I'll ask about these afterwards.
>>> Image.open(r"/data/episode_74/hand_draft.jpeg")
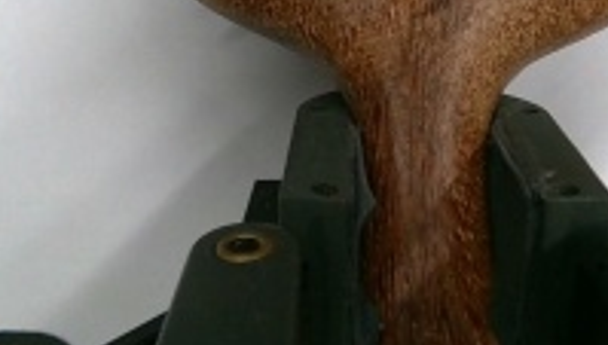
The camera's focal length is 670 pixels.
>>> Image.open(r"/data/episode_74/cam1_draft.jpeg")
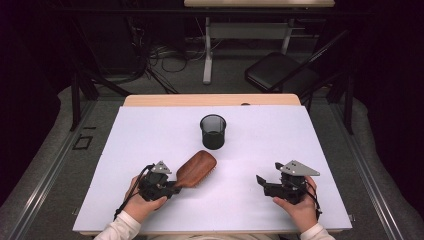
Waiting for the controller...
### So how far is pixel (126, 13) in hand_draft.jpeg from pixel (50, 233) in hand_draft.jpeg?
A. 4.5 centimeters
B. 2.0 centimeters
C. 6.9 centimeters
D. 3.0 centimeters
A

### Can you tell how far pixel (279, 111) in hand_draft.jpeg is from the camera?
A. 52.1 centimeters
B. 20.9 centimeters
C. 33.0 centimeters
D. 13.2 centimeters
D

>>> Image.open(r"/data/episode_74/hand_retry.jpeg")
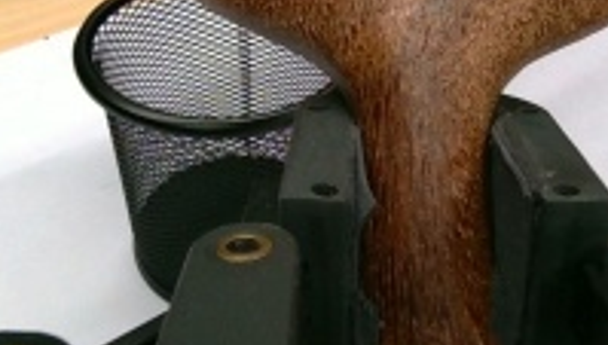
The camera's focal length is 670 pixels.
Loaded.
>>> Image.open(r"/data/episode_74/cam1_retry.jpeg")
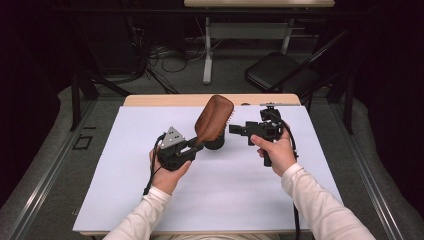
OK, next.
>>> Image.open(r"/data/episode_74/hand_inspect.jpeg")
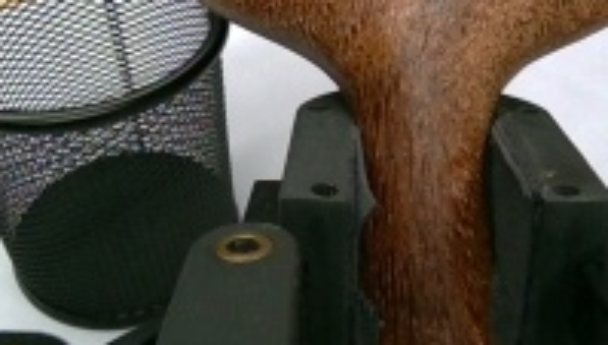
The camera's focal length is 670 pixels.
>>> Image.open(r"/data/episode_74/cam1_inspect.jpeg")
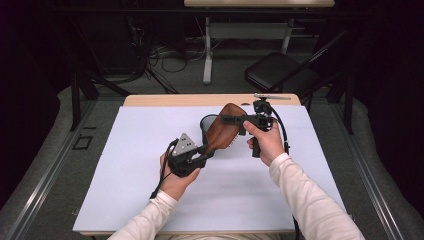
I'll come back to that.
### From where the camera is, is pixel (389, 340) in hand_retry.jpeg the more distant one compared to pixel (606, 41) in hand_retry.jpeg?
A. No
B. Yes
A

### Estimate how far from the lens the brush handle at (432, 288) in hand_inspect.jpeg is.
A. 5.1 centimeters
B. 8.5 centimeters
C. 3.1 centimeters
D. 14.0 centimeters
B

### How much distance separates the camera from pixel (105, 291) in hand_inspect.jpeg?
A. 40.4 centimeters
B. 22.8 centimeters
B

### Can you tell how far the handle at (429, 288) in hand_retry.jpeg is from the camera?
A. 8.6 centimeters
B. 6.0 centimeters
A

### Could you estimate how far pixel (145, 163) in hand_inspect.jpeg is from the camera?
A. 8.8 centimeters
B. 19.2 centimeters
B

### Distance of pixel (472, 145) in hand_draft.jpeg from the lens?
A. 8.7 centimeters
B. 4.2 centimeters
A

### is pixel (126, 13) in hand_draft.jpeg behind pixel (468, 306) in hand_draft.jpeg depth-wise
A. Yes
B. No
A

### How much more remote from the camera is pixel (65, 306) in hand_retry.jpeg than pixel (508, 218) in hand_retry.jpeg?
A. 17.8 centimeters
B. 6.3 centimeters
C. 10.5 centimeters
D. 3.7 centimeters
A

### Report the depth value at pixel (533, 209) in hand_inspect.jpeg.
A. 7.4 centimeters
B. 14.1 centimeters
A

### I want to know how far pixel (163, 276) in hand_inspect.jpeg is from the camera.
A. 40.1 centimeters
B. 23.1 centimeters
B

